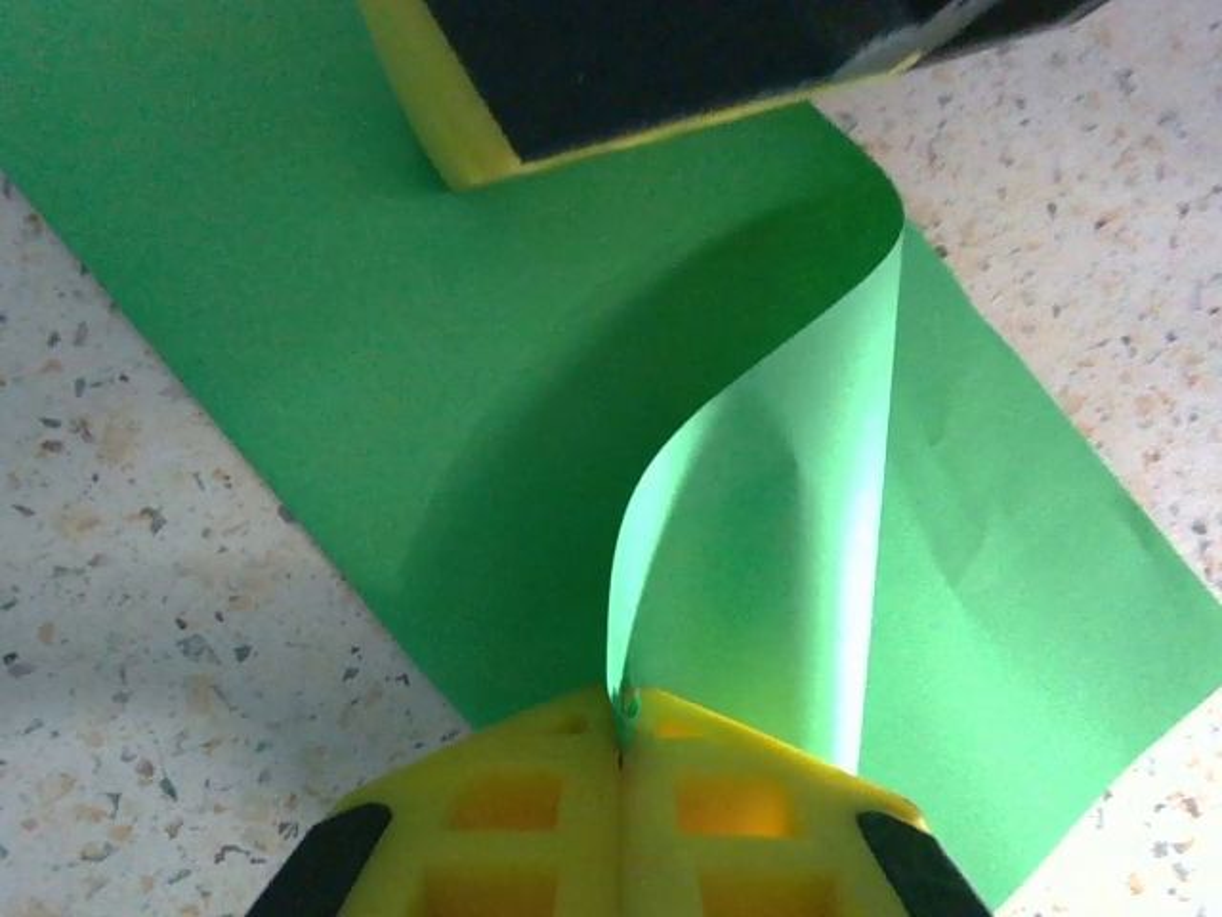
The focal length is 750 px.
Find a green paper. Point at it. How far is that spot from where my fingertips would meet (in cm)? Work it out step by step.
Where the fingertips would meet: at (620, 730), depth: about 9.3 cm
Green paper: at (455, 377), depth: about 10.5 cm
Forward = object depth - fingertip depth = 10.5 - 9.3 = 1.2 cm
Right of the fingertips: about -2.3 cm
Down from the fingertips: about -4.6 cm
Total distance = sqrt(forward^2 + right^2 + down^2) = sqrt(1.2^2 + (-2.3)^2 + (-4.6)^2) = 5.3 cm
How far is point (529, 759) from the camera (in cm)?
7.3
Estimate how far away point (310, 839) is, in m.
0.06
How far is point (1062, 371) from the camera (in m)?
0.12
